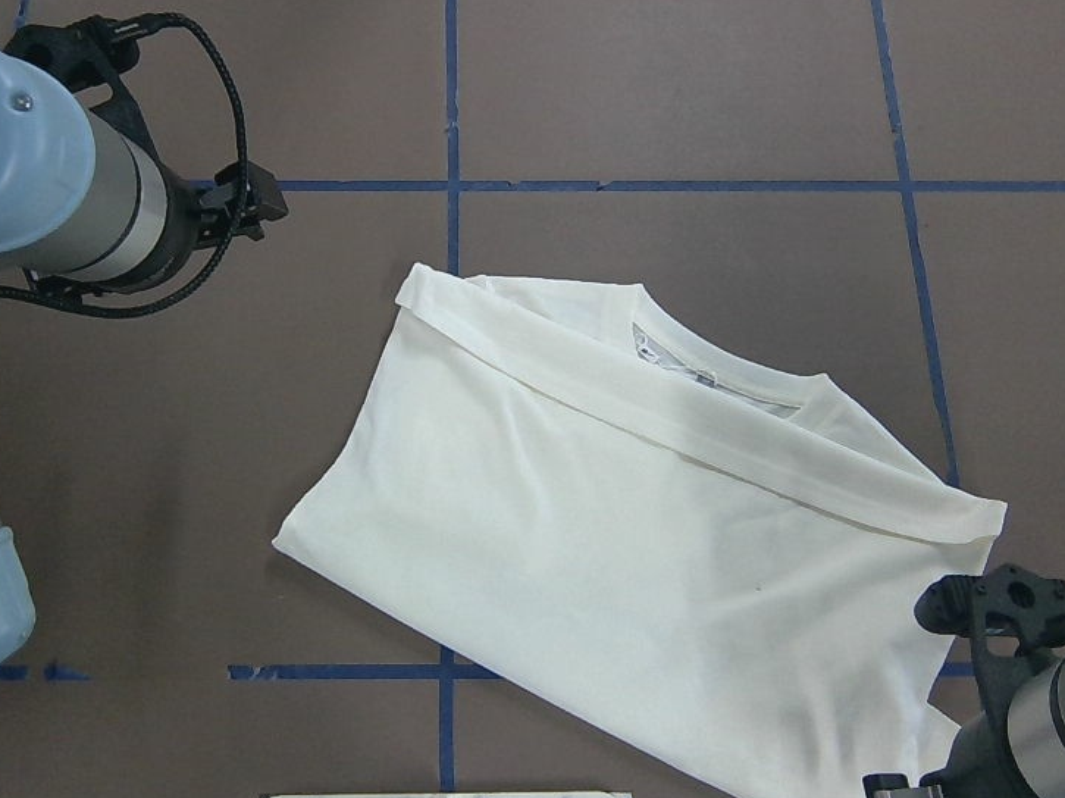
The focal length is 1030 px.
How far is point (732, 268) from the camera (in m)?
0.875
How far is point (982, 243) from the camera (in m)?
0.889
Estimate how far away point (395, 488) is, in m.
0.772
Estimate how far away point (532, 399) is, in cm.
81.8
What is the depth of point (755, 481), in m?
0.800
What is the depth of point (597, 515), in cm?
79.1
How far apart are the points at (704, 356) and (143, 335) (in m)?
0.464
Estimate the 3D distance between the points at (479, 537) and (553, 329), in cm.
17.9
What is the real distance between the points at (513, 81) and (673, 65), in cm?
14.8
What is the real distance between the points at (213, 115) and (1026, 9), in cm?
76.8
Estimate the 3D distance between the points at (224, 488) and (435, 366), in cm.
19.1
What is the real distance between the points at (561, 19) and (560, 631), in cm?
55.3
